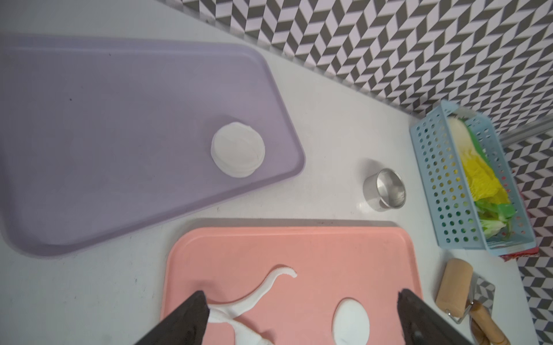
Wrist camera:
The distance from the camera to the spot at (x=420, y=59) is 0.416 m.
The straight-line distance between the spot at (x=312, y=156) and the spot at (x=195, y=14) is 0.304 m.
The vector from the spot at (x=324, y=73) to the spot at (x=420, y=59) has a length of 0.203 m.
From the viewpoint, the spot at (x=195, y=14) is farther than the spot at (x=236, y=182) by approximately 0.058 m.
